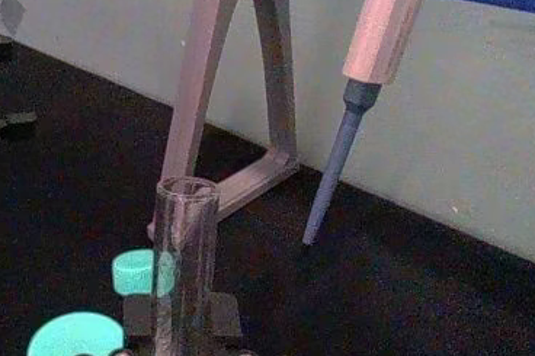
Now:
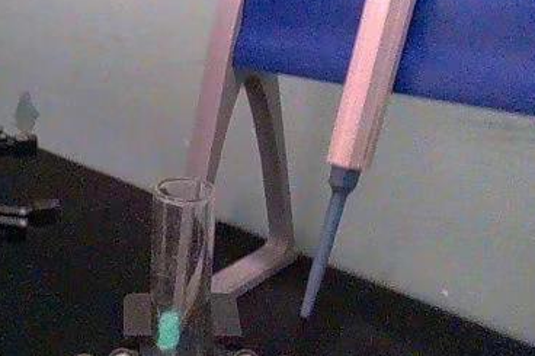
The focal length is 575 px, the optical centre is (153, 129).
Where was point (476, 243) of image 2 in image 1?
[497, 159]
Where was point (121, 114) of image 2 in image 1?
[112, 9]
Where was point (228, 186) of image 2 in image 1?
[226, 89]
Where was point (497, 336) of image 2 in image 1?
[510, 256]
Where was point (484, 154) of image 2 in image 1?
[520, 62]
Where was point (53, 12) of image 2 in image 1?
out of view
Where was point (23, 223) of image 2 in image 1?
out of view
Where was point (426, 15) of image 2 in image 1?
out of view
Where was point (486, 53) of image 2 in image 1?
out of view
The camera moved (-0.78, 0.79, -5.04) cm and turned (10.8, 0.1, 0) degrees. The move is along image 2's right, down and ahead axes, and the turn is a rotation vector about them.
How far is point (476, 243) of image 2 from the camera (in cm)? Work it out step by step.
In image 1: (497, 159)
Lens distortion: small
Corrected for the turn = (497, 159) rotated by (-10.8, -0.1, 0) degrees = (505, 270)
Disparity in x = 505 - 476 = 29 px
Pixels from centre = 505 - 153 = 352 px
Depth = (focal length * move right - pixels from centre * move ahead) / disparity = (575 * (-0.78) - 352 * (-5.04)) / 29 = (-448.5 - (-1774.08)) / 29 = 1325.58 / 29 = 45.7 cm
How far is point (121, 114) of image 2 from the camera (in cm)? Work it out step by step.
In image 1: (112, 9)
Lens distortion: small
Corrected for the turn = (112, 9) rotated by (-10.8, -0.1, 0) degrees = (112, 119)
Disparity in x = 112 - 121 = -9 px, too small to triangulate
Depth: about 73.2 cm
